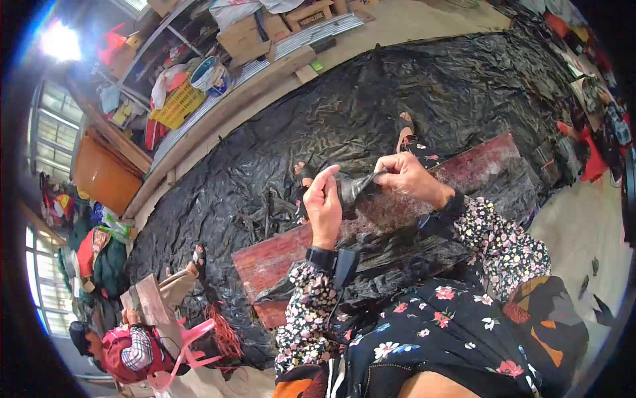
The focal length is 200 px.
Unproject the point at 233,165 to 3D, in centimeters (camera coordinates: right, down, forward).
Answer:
(-59.4, -19.2, 117.1)

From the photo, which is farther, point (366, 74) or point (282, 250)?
point (366, 74)

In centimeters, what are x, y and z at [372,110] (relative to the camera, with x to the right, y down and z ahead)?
(23.3, -45.2, 98.7)

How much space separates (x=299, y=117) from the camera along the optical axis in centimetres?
111.2

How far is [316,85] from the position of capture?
1132 millimetres

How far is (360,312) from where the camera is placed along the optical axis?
1.490ft

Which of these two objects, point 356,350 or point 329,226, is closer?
point 356,350

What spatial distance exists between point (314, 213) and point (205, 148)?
1322 mm

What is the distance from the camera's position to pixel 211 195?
117.4 cm

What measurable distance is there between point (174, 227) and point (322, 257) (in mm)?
1458

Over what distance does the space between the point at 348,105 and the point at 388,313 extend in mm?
1002

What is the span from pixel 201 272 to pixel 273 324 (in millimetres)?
865

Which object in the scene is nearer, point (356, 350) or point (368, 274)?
point (356, 350)

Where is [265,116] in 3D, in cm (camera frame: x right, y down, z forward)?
(-40.4, -51.8, 120.1)

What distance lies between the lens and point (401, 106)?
0.938 metres

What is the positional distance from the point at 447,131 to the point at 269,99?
108.2 cm

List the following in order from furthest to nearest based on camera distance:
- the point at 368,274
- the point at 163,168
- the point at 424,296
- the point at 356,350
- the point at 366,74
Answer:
the point at 163,168 → the point at 366,74 → the point at 368,274 → the point at 424,296 → the point at 356,350

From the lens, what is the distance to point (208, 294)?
1.010 meters

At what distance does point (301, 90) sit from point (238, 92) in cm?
50.2

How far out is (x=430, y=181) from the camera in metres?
0.303

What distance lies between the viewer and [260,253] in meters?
0.511

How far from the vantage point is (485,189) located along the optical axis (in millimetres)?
412

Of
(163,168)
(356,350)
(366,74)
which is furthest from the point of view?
(163,168)
